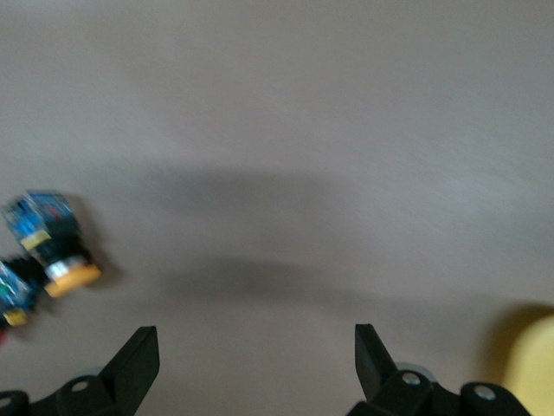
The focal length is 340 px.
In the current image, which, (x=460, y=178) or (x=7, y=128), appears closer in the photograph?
(x=460, y=178)

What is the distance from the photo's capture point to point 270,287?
10.57 inches

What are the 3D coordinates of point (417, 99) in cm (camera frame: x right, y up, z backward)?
(10.2, 8.1, -24.5)

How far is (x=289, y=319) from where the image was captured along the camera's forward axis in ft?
0.879

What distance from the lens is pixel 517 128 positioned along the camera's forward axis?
0.777 ft

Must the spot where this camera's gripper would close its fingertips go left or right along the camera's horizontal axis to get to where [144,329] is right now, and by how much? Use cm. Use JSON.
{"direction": "left", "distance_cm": 4.6}

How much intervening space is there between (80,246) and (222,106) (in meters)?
0.169

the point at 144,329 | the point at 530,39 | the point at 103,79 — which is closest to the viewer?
the point at 144,329

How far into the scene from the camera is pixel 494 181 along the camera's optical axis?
241 mm

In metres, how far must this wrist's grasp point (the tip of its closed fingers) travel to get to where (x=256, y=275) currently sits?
0.106

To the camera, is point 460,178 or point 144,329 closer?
point 144,329

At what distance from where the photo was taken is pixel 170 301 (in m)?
0.281

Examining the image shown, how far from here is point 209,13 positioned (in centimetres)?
26.3

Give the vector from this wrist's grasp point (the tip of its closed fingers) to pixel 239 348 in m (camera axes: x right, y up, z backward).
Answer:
(-0.022, -0.055, -0.111)

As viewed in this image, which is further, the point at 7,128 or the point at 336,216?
the point at 7,128

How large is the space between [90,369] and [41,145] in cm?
20.2

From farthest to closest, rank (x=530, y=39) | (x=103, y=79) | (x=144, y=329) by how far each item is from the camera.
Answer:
(x=103, y=79), (x=530, y=39), (x=144, y=329)

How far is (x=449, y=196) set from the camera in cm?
24.6

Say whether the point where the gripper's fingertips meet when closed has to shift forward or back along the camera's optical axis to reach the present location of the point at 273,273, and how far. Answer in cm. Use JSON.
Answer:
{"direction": "forward", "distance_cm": 10.4}

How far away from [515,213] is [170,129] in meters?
0.271

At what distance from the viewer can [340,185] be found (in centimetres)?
25.6

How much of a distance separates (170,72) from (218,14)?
6.0 cm

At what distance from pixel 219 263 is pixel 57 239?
129mm

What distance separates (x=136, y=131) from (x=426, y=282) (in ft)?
0.853

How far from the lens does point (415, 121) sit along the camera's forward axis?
246 millimetres

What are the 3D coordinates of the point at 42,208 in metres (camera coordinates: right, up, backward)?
(-0.187, 0.001, -0.263)

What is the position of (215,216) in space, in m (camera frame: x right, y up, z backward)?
(-0.051, -0.006, -0.272)
